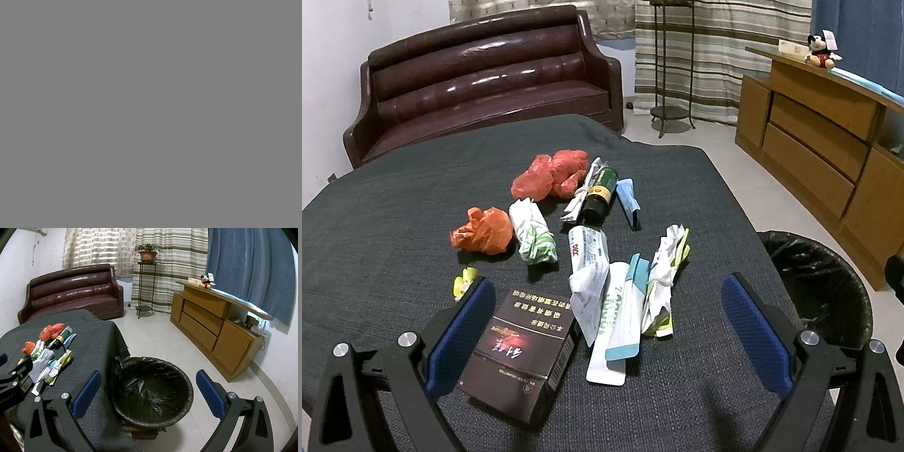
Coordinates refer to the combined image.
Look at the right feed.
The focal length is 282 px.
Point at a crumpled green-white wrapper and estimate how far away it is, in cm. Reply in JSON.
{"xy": [535, 234], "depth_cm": 21.9}
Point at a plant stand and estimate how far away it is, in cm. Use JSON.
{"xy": [672, 55], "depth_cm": 180.8}
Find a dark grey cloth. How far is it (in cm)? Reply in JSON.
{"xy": [375, 224], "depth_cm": 27.6}
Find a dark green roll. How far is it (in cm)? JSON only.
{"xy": [601, 194], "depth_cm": 26.7}
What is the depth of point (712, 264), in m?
0.213
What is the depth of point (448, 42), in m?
1.560
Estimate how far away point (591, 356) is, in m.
0.155
